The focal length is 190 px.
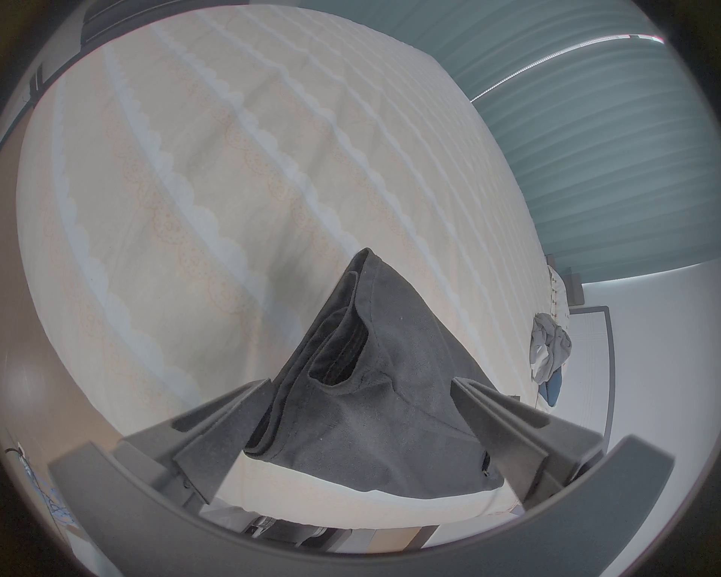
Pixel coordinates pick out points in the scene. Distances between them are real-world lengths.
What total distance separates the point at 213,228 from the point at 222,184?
34mm

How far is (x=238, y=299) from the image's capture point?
0.109 meters

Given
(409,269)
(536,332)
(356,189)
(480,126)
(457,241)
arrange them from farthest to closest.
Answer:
1. (480,126)
2. (536,332)
3. (457,241)
4. (409,269)
5. (356,189)

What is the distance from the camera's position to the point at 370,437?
0.421ft

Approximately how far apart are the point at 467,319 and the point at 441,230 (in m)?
0.126

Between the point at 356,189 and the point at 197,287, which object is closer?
the point at 197,287

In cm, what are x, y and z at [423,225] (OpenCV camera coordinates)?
(7.5, -7.4, 21.5)

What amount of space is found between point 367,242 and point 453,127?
0.452m

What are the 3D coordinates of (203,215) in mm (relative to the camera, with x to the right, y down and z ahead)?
(-98, -47, 99)

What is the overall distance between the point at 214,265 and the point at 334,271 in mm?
83

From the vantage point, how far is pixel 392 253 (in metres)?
0.183

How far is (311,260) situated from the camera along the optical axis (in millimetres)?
139

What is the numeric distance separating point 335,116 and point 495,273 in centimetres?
36.9

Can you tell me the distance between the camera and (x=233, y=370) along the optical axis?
0.100 meters

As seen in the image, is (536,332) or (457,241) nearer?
(457,241)

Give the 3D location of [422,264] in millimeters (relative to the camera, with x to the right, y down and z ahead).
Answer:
(69, -27, 205)

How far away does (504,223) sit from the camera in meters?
0.429

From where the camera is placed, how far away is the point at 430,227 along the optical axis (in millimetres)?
224

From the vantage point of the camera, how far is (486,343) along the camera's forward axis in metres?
0.280

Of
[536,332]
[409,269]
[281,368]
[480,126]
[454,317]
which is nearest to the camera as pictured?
[281,368]

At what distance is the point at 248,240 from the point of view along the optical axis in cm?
11.5

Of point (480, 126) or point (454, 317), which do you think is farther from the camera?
point (480, 126)

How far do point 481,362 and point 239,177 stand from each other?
0.374 m
